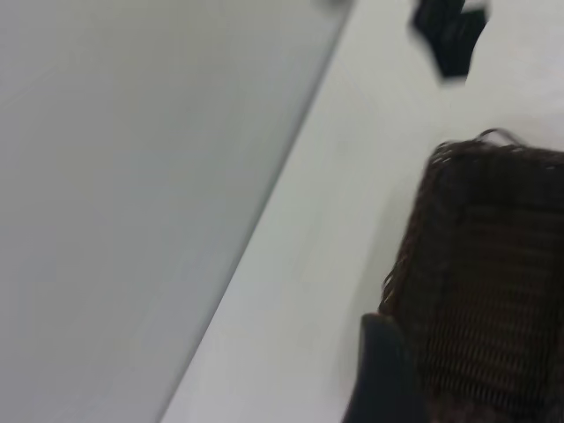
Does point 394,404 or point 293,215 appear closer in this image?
point 394,404

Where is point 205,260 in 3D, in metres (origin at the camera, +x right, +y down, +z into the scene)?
(-0.117, 0.060, 0.765)

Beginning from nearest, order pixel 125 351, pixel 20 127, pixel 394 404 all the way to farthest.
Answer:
1. pixel 394 404
2. pixel 20 127
3. pixel 125 351

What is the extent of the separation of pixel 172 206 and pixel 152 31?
211 mm

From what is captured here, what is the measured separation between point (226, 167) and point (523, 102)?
37.6cm

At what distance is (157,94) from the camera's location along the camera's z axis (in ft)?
2.013

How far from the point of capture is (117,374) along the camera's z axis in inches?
28.01

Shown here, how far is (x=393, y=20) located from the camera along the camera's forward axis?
82.4 centimetres

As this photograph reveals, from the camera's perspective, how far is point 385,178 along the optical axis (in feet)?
2.412

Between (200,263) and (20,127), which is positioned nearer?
(20,127)

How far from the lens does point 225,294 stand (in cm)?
80.7

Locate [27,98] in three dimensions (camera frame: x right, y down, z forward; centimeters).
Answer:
(-24.2, -11.1, 50.7)

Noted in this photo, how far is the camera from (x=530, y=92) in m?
0.626

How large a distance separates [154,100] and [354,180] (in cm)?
29.9

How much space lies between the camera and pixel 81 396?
677 mm

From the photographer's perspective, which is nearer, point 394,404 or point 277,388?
point 394,404

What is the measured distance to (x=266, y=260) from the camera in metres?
0.796

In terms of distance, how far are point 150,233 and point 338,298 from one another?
0.844 feet

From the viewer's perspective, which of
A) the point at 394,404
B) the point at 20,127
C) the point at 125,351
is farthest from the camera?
the point at 125,351

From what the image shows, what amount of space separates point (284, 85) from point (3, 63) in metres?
0.385

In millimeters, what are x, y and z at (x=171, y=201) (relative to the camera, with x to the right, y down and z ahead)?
(-147, -21, 680)

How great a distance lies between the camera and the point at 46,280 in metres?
0.585

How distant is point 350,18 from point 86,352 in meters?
0.623
